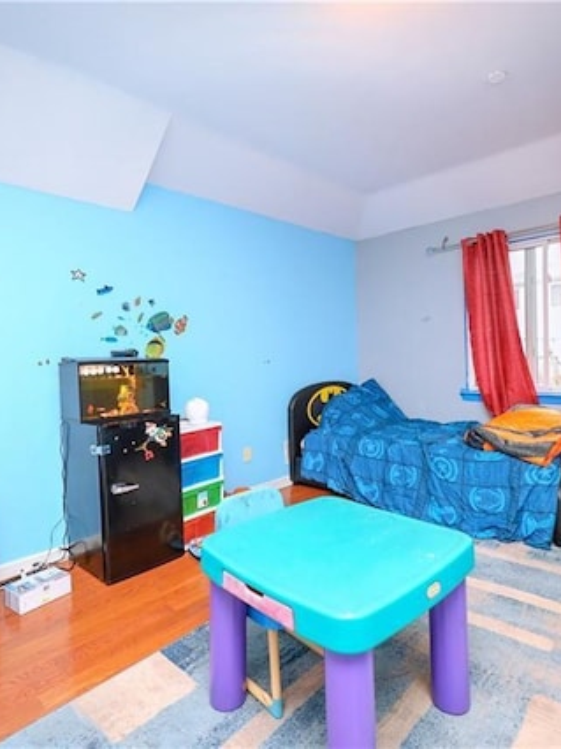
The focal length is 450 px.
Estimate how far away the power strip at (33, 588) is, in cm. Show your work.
Opposite edges: (4, 604), (71, 575)
Physical size ~ 35.8 cm
Size in pixels = sqrt((71 - 4)**2 + (604 - 575)**2) = 73 px
Distance = focal length * physical size / size in pixels = 450 * 35.8 / 73 = 220.7 cm
